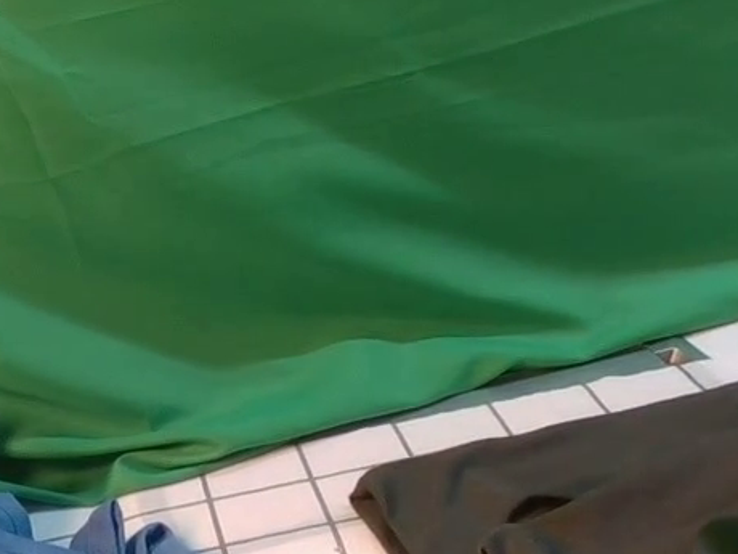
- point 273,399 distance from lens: 703 mm
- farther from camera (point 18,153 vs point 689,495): Point 18,153
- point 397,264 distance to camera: 719 mm
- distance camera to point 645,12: 719 mm
